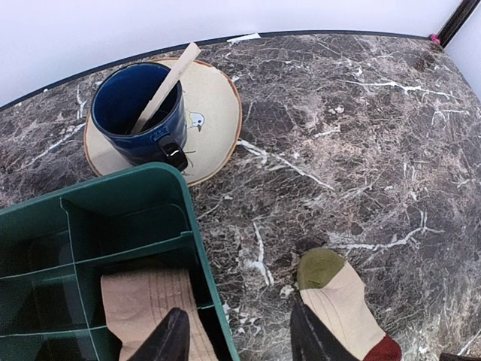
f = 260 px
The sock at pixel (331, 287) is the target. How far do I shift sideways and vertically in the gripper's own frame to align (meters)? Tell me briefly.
You'd move 0.103 meters to the right and 0.121 meters down.
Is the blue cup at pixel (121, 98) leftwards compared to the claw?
Yes
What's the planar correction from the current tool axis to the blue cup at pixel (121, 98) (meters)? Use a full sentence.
The gripper should go 0.123 meters to the left and 0.065 meters up.
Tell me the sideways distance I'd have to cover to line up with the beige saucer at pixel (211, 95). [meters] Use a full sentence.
Lining my fingers up with the beige saucer at pixel (211, 95) takes a sideways move of 0.031 meters to the left.
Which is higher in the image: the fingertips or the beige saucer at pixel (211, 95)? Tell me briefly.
The beige saucer at pixel (211, 95) is higher in the image.
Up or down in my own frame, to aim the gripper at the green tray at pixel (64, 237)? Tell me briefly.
It's down in the gripper's frame.
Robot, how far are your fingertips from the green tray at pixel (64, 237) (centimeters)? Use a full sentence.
Measured at the fingertips, my distance to the green tray at pixel (64, 237) is 26.3 centimeters.
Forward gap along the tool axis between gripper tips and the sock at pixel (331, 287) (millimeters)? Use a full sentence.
Measured along the approach axis, the fingertips are short of the sock at pixel (331, 287) by 120 millimeters.
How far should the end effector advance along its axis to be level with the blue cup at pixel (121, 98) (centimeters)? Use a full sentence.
The along-axis distance from the fingertips to the blue cup at pixel (121, 98) works out to 20.3 centimeters.
